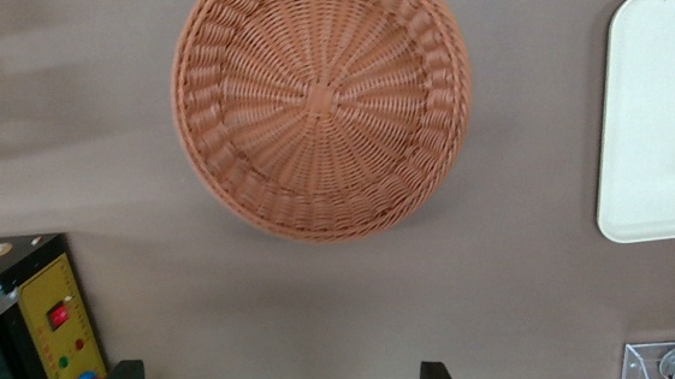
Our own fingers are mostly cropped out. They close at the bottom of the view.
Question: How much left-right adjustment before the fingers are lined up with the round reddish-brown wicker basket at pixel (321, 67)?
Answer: 15 mm right.

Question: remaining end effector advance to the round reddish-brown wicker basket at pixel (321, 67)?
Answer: 349 mm.

